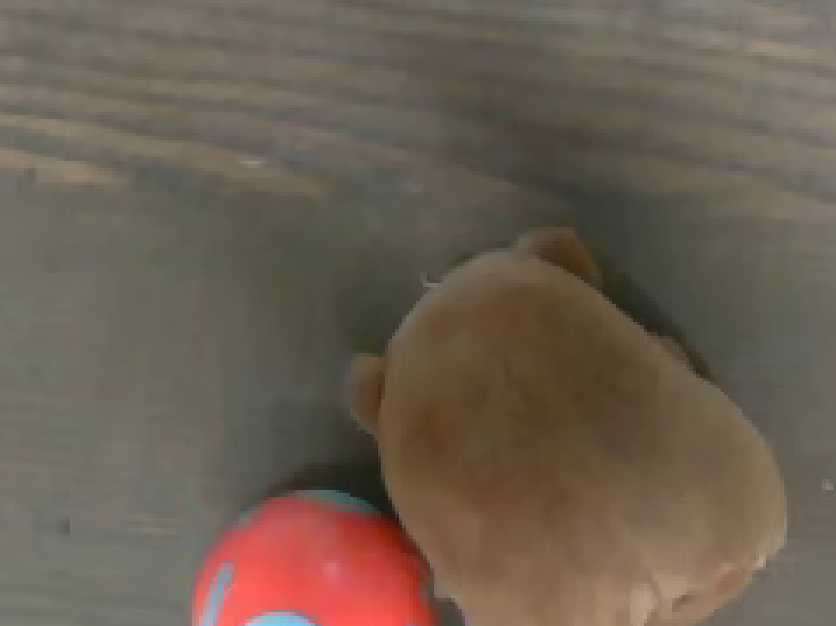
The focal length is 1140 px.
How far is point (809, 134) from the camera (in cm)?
35.3
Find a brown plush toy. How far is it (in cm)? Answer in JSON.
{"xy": [582, 484], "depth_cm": 23.6}
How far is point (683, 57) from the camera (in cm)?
35.7
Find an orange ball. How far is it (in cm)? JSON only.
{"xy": [313, 596], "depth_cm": 25.6}
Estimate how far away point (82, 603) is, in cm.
30.8
